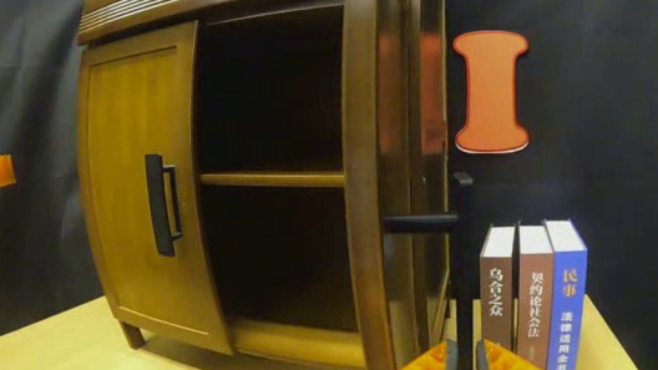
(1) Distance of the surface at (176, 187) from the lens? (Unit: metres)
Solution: 0.555
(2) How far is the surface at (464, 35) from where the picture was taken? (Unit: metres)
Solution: 0.837
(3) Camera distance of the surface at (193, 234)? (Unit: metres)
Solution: 0.561
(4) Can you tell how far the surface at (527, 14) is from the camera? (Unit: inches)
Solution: 30.6
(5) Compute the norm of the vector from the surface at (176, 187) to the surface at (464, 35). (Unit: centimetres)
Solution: 72.5
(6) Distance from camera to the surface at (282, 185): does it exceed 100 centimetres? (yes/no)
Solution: No.
